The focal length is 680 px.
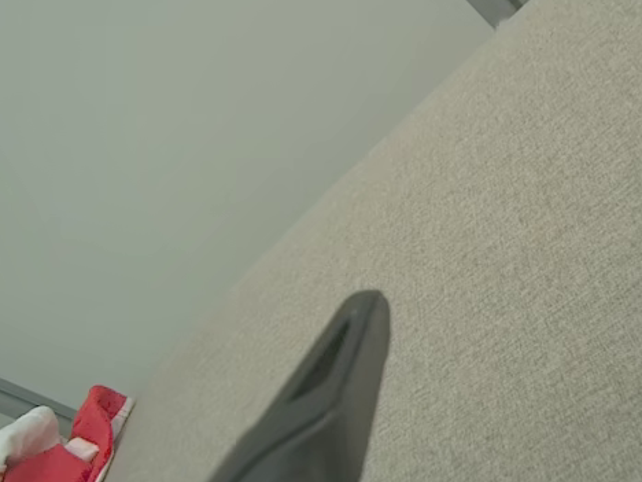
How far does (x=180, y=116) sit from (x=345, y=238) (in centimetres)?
57.1

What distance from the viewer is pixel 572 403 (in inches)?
8.07

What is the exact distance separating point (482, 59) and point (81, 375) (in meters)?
1.020

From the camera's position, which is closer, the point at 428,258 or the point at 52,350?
the point at 428,258

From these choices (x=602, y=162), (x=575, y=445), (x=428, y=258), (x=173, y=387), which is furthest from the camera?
(x=173, y=387)

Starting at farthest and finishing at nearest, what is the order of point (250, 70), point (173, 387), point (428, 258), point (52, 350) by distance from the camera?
point (52, 350), point (250, 70), point (173, 387), point (428, 258)

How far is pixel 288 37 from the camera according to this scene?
2.838 ft

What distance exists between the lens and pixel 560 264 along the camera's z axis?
244 mm

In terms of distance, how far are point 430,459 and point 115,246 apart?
2.950 ft

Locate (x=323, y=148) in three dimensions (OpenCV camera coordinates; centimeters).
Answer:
(0.5, -12.5, 95.0)

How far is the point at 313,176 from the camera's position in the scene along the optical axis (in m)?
0.978

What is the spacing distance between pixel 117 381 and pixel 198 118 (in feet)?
1.761

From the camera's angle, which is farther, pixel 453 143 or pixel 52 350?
pixel 52 350

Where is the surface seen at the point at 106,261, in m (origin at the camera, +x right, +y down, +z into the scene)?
(-0.305, 0.031, 1.101)

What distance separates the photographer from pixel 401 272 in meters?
0.342

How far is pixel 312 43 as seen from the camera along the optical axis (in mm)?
865

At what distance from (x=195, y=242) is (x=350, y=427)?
0.996 m

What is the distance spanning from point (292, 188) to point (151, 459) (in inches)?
21.56

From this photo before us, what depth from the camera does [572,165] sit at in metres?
0.269

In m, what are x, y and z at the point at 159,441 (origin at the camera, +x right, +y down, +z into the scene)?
(-0.107, 0.139, 0.504)

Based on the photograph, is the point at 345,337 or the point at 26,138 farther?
the point at 26,138

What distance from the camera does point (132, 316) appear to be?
117.0 centimetres

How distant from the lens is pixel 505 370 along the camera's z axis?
0.239 m
